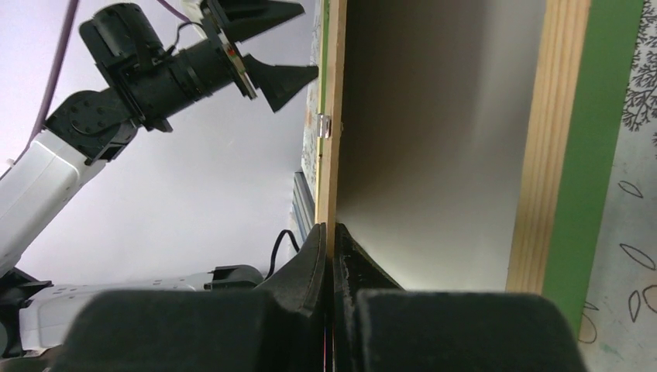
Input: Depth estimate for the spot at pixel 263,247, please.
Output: 788 millimeters
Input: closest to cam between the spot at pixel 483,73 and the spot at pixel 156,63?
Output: the spot at pixel 483,73
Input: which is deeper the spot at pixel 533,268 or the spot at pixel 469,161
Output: the spot at pixel 469,161
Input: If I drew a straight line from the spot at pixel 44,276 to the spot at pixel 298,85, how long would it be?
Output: 681 millimeters
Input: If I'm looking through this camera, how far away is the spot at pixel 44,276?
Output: 681 millimeters
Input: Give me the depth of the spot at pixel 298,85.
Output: 423 millimeters
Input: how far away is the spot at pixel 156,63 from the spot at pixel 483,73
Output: 353 millimeters
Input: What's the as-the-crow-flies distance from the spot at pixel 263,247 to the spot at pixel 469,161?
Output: 675 millimeters
